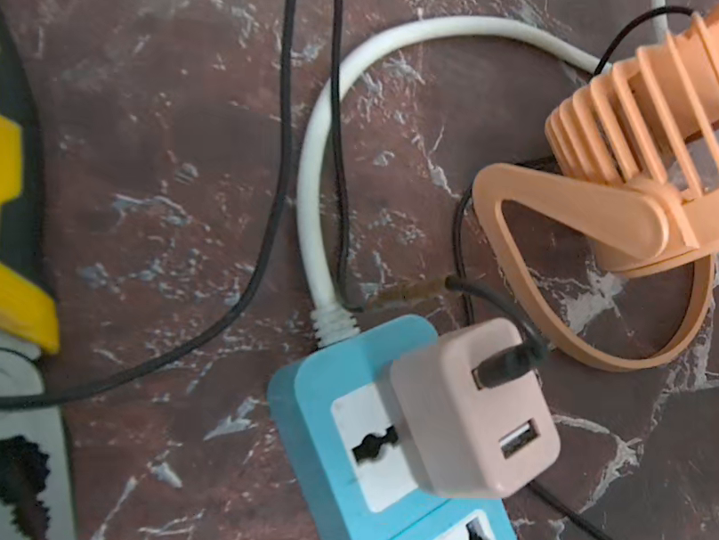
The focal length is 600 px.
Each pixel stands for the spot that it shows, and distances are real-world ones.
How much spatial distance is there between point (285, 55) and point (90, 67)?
0.06m

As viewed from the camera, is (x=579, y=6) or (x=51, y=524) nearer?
(x=51, y=524)

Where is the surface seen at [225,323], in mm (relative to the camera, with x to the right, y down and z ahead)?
(-36, 15, 195)

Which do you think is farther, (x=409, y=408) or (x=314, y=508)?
(x=314, y=508)

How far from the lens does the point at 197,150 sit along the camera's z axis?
0.727ft

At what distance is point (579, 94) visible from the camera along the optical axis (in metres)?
0.20

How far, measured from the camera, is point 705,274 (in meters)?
0.29

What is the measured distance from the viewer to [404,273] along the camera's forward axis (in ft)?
0.78

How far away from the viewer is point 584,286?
0.871 ft

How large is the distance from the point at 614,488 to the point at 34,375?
211 millimetres

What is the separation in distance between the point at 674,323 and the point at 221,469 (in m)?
0.22

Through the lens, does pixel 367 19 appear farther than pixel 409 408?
Yes

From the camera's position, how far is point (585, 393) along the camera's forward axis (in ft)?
0.83

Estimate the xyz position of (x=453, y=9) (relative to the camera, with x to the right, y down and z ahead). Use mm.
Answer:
(44, -111, 275)

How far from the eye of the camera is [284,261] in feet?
0.73

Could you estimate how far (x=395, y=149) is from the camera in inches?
9.73

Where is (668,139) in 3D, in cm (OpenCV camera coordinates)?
(9.6, -3.9, 17.1)

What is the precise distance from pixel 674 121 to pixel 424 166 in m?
0.10

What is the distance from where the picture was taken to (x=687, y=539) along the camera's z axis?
25.4cm

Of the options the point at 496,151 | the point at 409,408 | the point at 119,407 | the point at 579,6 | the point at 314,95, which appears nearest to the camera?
the point at 409,408

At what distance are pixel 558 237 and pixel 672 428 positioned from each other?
107mm

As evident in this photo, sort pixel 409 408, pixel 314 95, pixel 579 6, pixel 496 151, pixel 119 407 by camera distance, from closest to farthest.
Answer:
pixel 409 408 → pixel 119 407 → pixel 314 95 → pixel 496 151 → pixel 579 6

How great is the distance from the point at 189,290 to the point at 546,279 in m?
0.14
